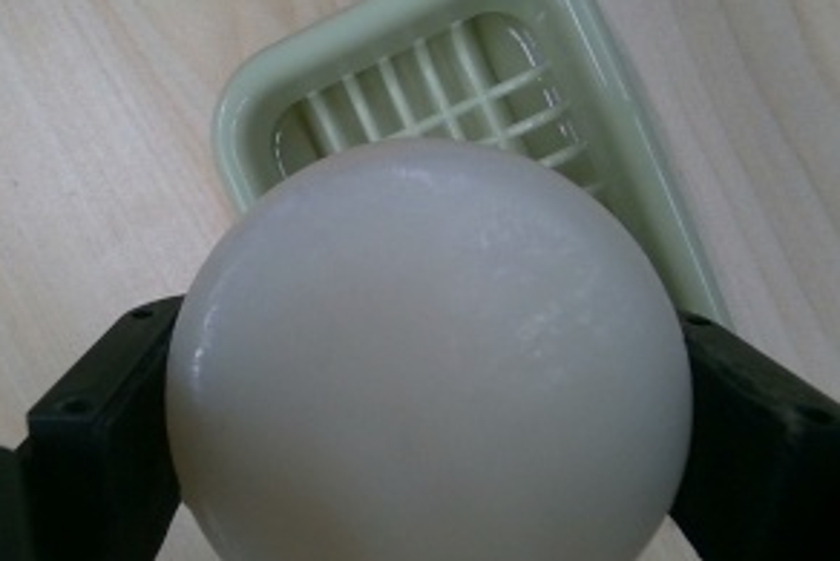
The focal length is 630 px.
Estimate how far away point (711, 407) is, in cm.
7.7
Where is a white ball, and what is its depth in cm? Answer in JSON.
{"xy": [430, 395], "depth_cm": 7.2}
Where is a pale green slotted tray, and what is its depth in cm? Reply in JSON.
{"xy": [473, 56], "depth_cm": 14.2}
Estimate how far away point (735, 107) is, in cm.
15.3
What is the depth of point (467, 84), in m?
0.144
